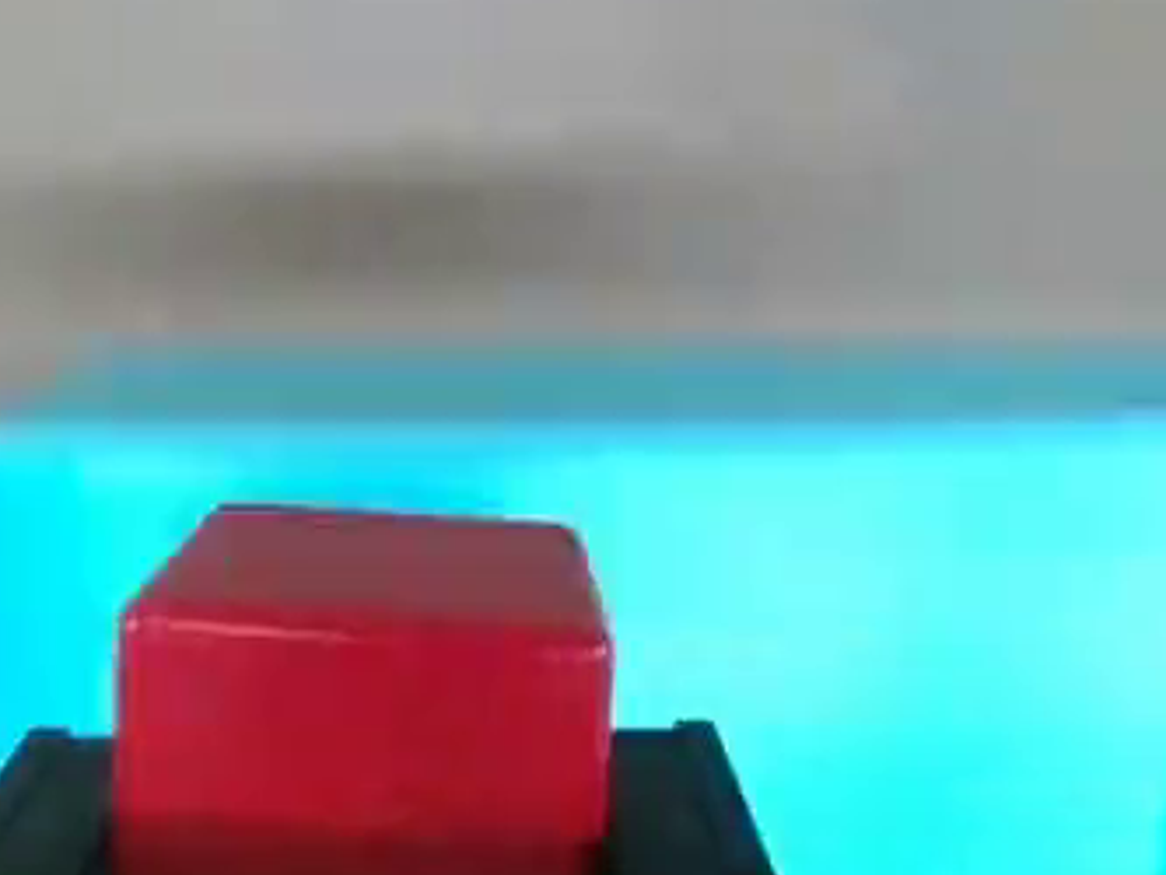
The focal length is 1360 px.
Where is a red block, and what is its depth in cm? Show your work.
Location: (355, 789)
Endpoints: (113, 783), (606, 809)
Size in pixels = √((606 − 113)² + (809 − 783)²) = 494 px
True size ≈ 4.3 cm
Distance from the camera = focal length × true size ÷ size in pixels = 1360 × 4.3 ÷ 494 = 11.8 cm
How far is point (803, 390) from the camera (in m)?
0.30
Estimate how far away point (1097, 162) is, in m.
0.34
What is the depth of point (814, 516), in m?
0.35
